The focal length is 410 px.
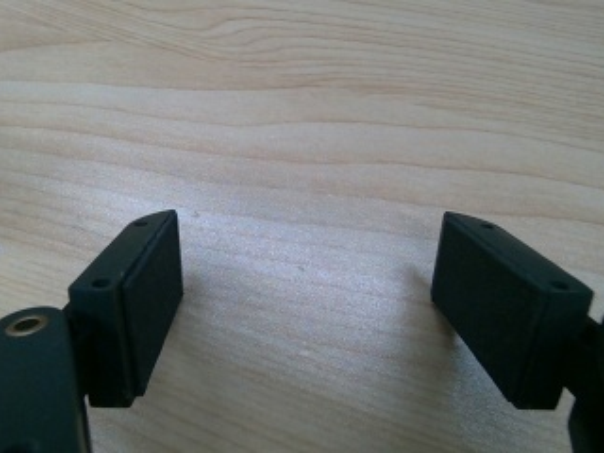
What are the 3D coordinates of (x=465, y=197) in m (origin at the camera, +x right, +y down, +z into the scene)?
(0.047, -0.008, 0.122)

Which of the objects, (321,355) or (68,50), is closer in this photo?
(321,355)

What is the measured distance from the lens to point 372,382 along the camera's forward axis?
9.6 centimetres

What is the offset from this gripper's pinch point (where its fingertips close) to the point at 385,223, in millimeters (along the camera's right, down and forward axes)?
(22, -9, 3)

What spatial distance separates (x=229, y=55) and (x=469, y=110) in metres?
0.084

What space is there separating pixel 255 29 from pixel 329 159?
0.066 m

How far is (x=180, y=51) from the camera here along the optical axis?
0.476 ft

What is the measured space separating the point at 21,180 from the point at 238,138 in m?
0.066

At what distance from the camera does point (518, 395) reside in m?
0.071

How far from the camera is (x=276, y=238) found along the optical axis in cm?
11.2

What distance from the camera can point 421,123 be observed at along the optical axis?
0.442 ft

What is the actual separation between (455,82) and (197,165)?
93 millimetres

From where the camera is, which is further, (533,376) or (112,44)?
(112,44)

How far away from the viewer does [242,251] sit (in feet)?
0.359

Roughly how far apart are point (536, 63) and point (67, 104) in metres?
0.164

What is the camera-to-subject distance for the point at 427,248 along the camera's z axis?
11.3cm

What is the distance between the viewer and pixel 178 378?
3.67 inches

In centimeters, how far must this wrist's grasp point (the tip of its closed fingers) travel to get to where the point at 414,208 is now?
3.4

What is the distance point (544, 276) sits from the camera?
0.070 meters

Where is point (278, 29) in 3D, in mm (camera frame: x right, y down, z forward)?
(-9, -74, 154)

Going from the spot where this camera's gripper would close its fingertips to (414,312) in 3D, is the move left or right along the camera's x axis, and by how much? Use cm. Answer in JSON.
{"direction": "right", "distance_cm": 2.7}

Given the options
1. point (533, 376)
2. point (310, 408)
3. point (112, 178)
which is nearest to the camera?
point (533, 376)

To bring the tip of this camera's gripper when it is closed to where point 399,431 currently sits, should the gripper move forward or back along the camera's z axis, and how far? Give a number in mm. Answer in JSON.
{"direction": "back", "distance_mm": 21}

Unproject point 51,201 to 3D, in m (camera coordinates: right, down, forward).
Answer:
(-0.072, -0.007, 0.113)

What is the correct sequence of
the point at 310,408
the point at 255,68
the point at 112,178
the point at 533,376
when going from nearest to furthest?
the point at 533,376
the point at 310,408
the point at 112,178
the point at 255,68

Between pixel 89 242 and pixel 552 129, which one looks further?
pixel 552 129

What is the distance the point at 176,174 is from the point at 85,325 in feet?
0.217
